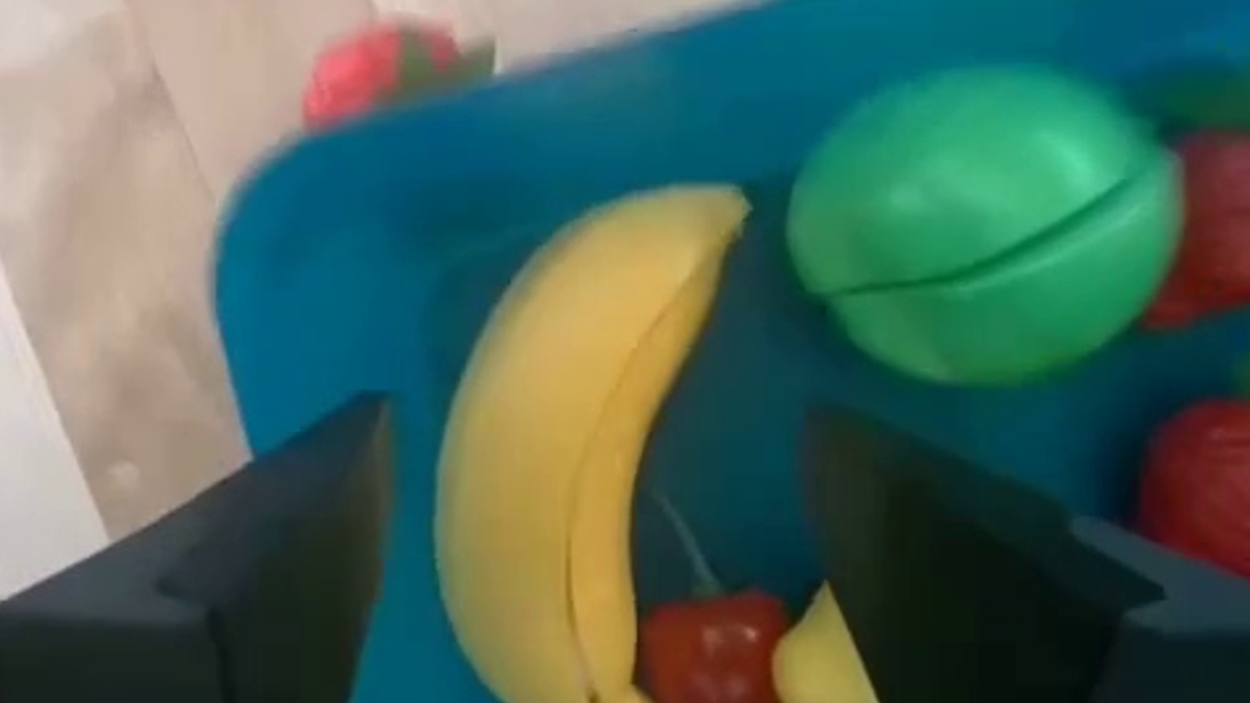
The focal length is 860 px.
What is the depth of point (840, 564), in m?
0.094
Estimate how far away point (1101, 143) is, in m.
0.117
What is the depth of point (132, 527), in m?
0.171
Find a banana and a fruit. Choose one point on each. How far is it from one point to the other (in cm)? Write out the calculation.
Banana: at (601, 312), depth: about 12.7 cm
Fruit: at (980, 222), depth: about 12.0 cm
Gap across the image: about 5.4 cm
Depth gap = 12.7 - 12.0 = 0.7 cm
Total distance = sqrt(gap across the image^2 + depth gap^2) = sqrt(5.4^2 + 0.7^2) = 5.4 cm
